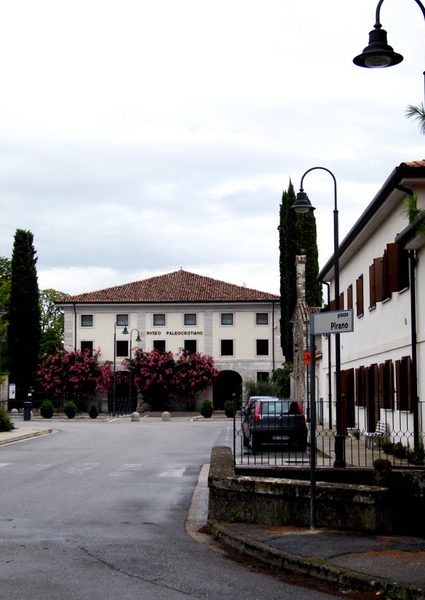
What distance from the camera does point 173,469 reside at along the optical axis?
19.7m

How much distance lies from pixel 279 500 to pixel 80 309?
6115 centimetres

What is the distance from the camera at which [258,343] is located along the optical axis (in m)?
69.7

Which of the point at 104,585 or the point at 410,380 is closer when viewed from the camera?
the point at 104,585

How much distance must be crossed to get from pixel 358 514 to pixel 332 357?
24923mm

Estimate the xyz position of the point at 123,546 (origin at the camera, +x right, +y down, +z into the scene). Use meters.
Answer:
(-1.05, 2.89, 9.83)

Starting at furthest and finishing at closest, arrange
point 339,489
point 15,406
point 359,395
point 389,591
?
point 15,406, point 359,395, point 339,489, point 389,591

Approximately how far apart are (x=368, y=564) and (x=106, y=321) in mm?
63103

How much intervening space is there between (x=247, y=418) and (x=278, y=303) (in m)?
44.4

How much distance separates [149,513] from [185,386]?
52.8 m

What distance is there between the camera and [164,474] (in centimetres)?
1855

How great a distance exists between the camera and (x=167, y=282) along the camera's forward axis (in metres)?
74.3

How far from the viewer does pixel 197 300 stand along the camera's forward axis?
70.1 meters

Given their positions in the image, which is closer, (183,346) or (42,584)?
(42,584)

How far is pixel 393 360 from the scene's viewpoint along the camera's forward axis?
2123 centimetres

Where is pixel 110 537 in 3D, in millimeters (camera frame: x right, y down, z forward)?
(-1276, 2967, 10498)

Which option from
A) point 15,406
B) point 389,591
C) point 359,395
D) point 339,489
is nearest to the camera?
point 389,591

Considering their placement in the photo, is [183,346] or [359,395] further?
[183,346]

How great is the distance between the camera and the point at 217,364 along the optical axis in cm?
6924

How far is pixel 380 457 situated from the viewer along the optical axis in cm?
1612

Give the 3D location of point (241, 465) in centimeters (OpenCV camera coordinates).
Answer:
(47, 266, 1341)

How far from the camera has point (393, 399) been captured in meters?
20.9

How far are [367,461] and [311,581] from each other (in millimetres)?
8296
